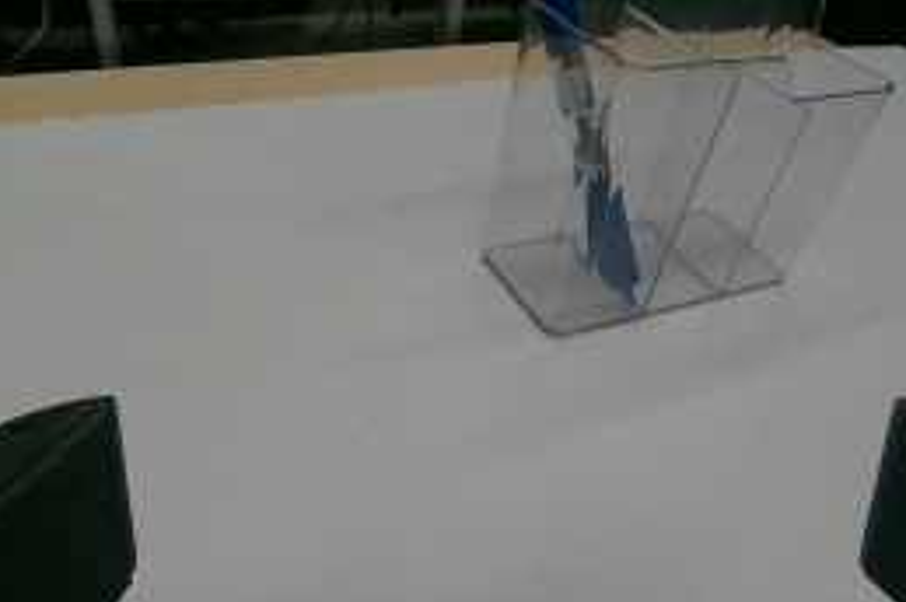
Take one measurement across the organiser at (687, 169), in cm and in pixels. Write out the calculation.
Physical size: about 13.5 cm
Edge pixels: (498, 166), (851, 166)
Size in pixels = 851 - 498 = 353 px
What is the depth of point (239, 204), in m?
0.318
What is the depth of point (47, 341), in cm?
25.1
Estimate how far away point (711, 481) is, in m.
0.244
